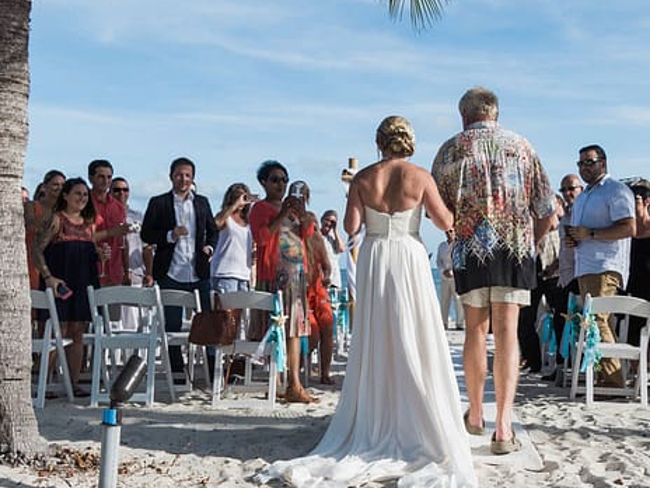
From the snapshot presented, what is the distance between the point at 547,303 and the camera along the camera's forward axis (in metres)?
10.7

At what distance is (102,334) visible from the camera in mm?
8330

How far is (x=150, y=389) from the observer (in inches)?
327

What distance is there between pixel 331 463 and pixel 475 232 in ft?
5.32

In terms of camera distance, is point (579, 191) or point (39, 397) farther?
point (579, 191)

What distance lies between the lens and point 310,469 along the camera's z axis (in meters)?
5.58

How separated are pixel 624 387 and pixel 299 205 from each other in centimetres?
327

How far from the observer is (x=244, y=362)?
10.5m

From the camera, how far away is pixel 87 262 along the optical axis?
923 centimetres

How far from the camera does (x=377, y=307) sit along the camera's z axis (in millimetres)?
5865

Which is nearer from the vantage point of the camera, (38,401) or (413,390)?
(413,390)

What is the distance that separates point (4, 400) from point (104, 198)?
449 cm

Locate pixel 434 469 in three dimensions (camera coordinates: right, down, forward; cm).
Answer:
(59, 119, 546)

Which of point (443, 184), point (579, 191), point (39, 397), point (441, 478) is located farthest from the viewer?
point (579, 191)

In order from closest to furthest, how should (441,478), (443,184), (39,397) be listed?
(441,478) < (443,184) < (39,397)

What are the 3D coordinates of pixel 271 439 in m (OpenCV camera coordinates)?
(-0.34, 1.26, 6.78)

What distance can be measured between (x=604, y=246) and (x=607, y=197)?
0.43 m

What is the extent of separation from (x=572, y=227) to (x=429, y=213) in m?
3.36

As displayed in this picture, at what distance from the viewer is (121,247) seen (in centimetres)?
1057

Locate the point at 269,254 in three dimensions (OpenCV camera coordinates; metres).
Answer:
(-0.44, 0.08, 8.43)

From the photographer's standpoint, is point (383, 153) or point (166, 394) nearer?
point (383, 153)

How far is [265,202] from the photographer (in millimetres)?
8551

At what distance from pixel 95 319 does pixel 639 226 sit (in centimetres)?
474
